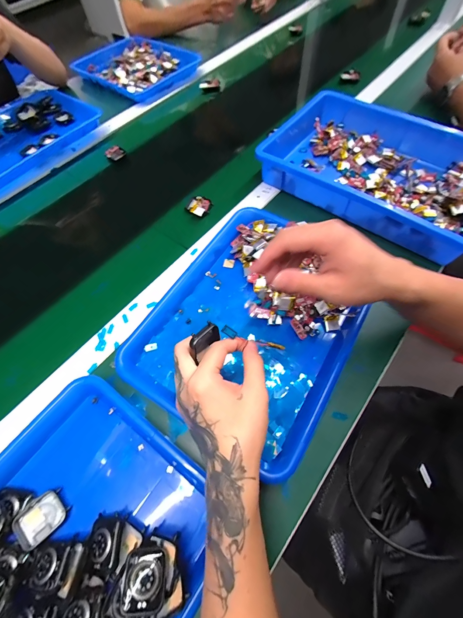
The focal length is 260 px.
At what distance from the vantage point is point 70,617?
0.227 metres

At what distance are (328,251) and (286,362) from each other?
0.167 metres

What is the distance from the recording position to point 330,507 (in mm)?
351

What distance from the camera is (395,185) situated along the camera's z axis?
1.507 ft

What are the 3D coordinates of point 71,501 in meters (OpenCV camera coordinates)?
(-0.174, 0.209, 0.287)

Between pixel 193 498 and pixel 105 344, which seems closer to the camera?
pixel 193 498

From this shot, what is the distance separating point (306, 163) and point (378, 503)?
54.2 centimetres

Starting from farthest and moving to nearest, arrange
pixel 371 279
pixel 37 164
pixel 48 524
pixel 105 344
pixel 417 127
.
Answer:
pixel 37 164 > pixel 417 127 > pixel 105 344 > pixel 48 524 > pixel 371 279

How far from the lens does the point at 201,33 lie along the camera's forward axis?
972 millimetres

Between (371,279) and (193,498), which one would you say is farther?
(193,498)

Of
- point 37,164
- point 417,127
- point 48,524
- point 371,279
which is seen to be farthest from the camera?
point 37,164

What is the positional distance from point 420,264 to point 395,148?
0.808 ft

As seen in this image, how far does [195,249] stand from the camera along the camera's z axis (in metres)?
0.445

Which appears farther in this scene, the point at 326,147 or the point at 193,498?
the point at 326,147

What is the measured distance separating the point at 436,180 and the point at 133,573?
0.688 m

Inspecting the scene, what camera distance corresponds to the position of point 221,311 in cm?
38.5

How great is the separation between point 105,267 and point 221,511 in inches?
23.44

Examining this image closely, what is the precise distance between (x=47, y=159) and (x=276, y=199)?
1.623 ft

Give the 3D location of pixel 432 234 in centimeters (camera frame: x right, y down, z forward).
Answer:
(27.6, -10.3, 36.3)

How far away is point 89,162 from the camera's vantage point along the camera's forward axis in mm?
667

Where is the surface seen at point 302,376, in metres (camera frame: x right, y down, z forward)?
(0.090, 0.087, 0.337)

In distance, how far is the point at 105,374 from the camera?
14.02 inches

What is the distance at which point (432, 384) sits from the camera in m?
0.770
